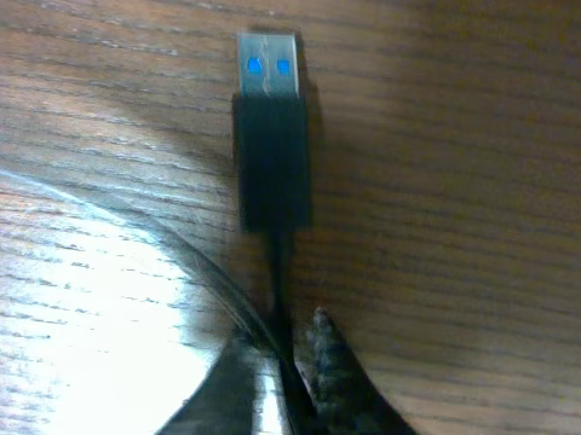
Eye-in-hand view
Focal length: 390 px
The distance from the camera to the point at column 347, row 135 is 0.087 metres.
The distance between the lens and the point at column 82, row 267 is 0.092 metres.
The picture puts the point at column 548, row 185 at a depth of 0.091 metres.
